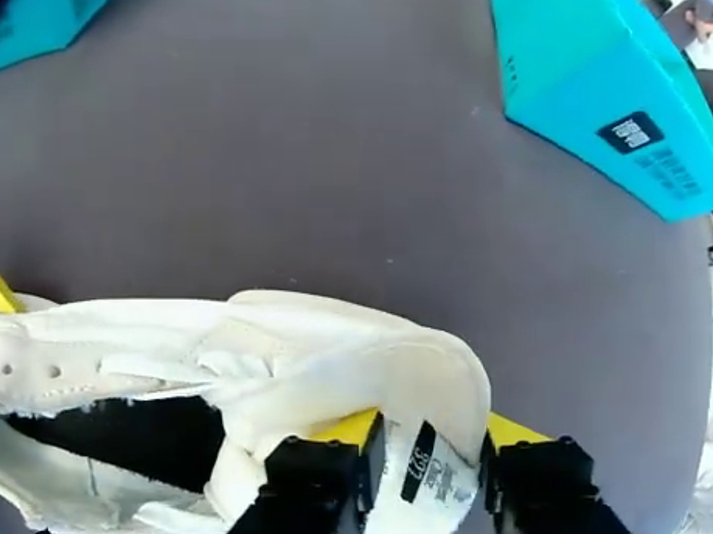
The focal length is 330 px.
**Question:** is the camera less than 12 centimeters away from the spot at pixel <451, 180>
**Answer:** no

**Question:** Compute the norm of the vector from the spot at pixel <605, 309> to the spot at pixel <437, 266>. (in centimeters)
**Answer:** around 19.1 centimeters

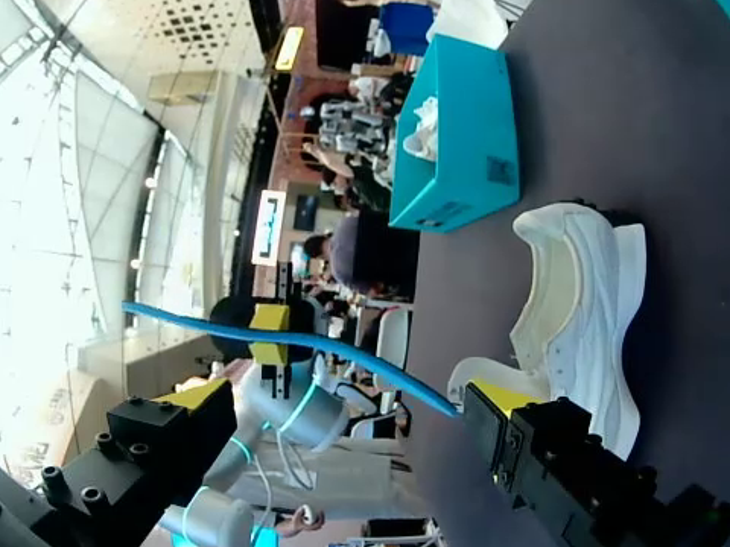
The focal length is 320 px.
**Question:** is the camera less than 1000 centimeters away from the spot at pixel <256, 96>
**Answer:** yes

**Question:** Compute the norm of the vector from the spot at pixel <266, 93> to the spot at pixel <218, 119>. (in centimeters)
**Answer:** around 139.1 centimeters

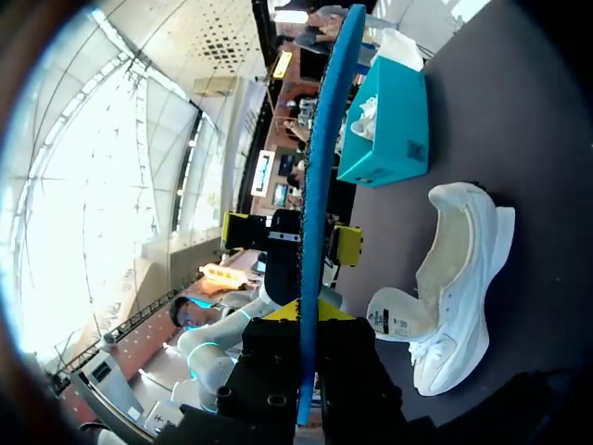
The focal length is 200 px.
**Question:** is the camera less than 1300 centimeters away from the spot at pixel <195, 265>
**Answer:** yes

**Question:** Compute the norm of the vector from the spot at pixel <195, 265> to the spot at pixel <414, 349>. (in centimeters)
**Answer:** around 709.2 centimeters

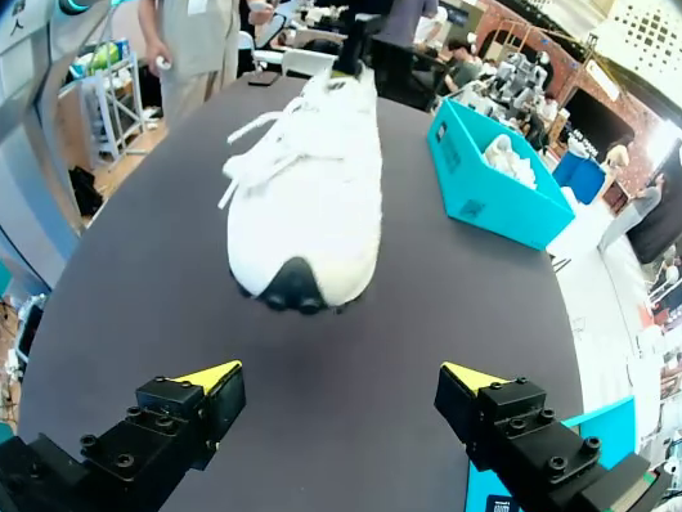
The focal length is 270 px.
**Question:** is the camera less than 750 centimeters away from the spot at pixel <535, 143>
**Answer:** yes

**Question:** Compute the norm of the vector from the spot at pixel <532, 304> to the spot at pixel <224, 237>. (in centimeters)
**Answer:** around 56.5 centimeters

